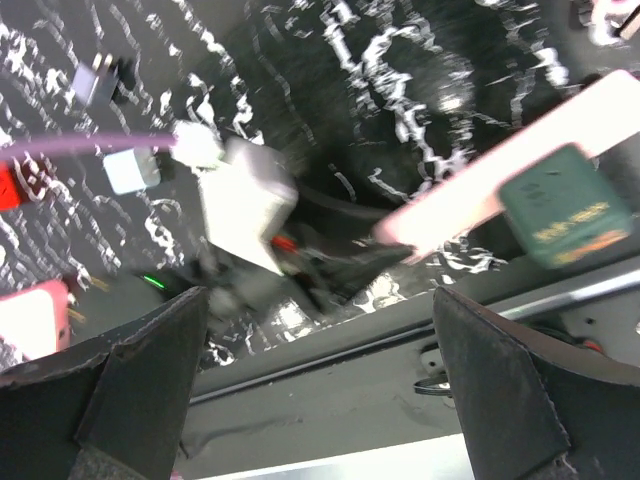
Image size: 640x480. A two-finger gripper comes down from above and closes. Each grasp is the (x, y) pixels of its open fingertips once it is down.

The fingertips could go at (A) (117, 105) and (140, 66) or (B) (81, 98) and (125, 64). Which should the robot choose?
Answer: B

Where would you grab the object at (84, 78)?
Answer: [[86, 62], [121, 100]]

